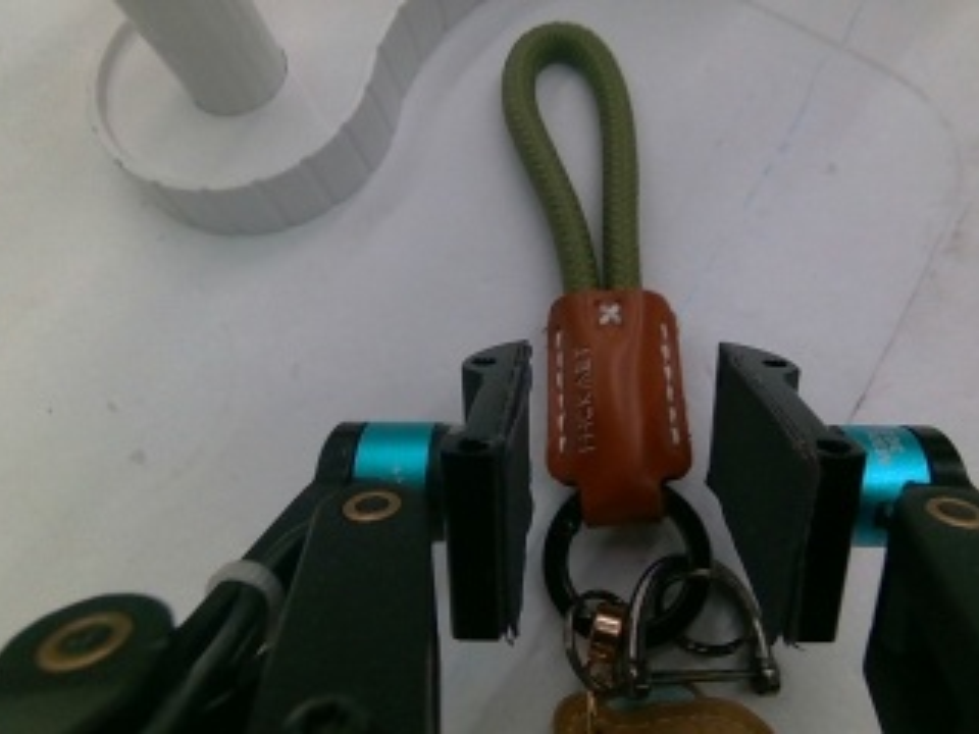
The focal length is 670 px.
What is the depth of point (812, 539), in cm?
7.2
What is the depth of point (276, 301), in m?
0.133
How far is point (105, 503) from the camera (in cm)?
12.2
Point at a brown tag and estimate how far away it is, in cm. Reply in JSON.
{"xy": [616, 429], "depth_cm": 11.0}
